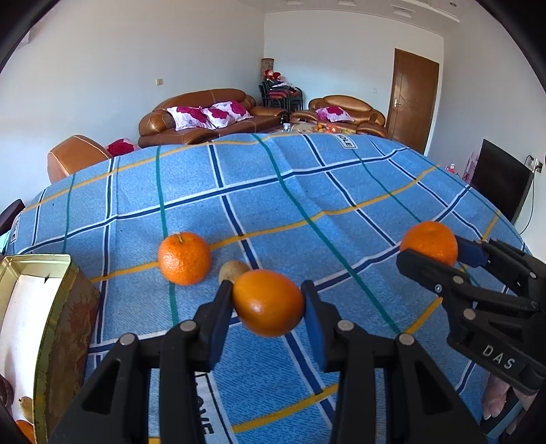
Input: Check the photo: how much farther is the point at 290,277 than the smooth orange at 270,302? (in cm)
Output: 8.0 centimetres
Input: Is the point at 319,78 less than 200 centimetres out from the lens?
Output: No
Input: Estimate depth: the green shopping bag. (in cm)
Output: No green shopping bag in this image
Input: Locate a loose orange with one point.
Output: 184,258
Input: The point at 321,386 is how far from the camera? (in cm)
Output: 10.5 centimetres
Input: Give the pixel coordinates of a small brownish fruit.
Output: 234,270
